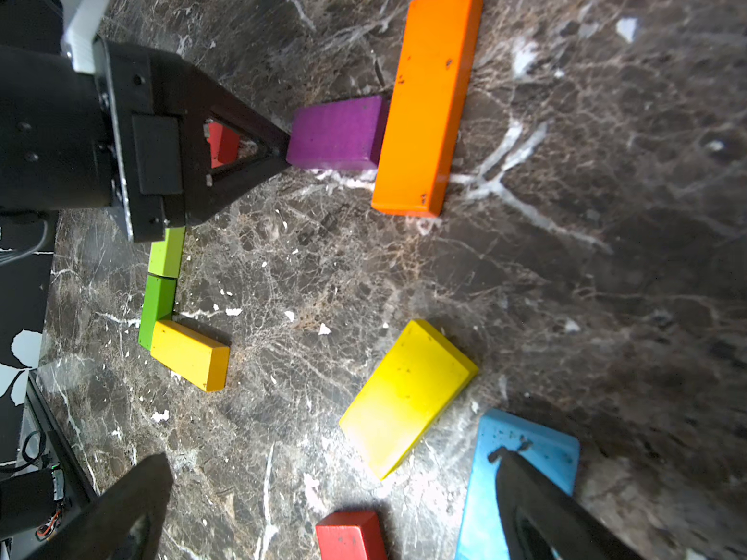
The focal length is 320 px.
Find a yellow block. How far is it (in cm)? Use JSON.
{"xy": [424, 370], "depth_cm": 13.0}
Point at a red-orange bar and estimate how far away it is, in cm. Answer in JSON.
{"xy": [444, 16], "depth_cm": 13.6}
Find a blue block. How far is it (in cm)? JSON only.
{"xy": [553, 452], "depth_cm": 10.2}
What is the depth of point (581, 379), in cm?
11.0
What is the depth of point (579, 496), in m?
0.11
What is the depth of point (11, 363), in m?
0.61
